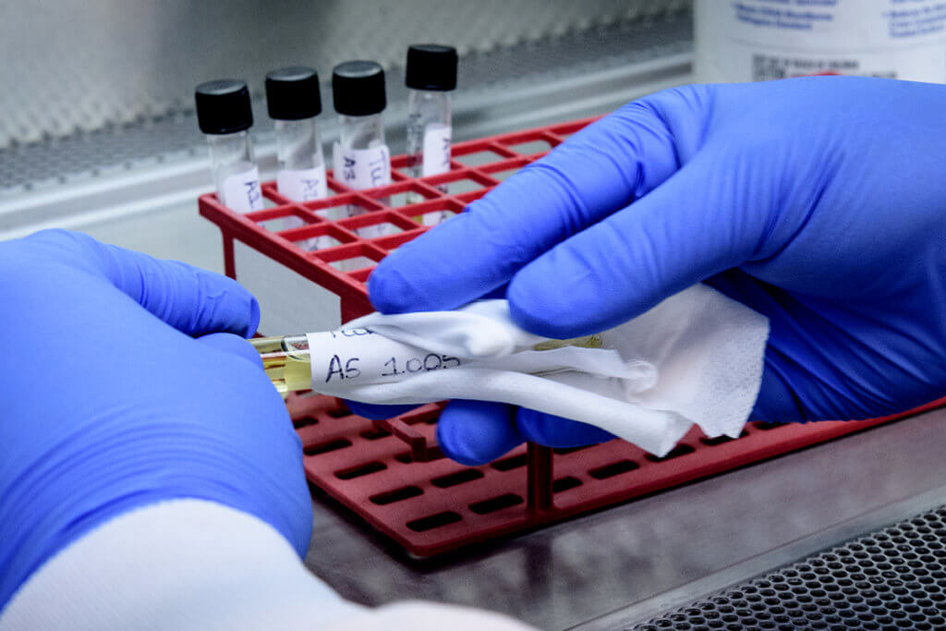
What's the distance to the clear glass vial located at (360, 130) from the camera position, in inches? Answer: approximately 22 inches
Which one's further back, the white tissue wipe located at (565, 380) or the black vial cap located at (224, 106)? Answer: the black vial cap
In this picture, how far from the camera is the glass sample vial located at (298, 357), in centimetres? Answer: approximately 43 centimetres
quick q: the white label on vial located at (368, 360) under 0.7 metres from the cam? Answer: yes
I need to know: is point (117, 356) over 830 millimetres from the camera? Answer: no
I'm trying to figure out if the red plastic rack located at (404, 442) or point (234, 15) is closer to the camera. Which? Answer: the red plastic rack located at (404, 442)
